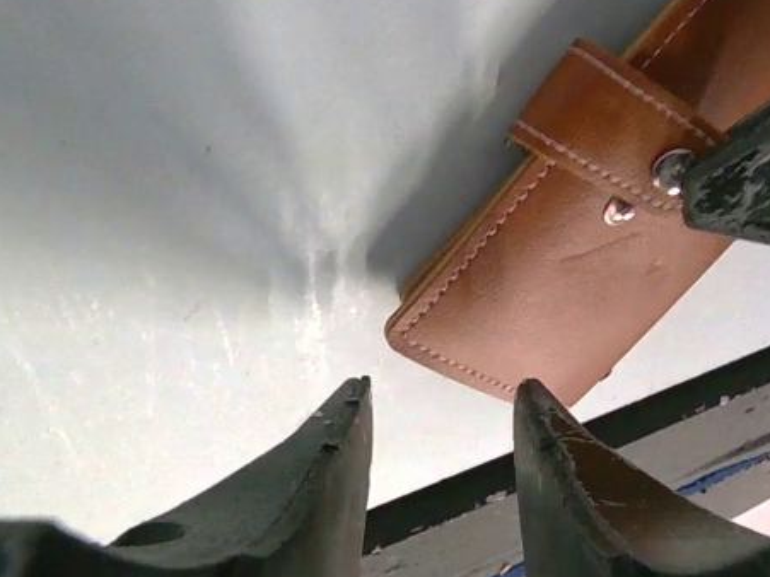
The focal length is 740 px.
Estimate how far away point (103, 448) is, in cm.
14.8
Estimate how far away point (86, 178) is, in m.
0.112
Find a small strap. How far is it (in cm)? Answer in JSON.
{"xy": [603, 120], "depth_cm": 13.5}
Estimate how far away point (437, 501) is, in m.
0.228
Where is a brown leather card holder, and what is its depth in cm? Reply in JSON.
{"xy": [569, 265], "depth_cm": 16.3}
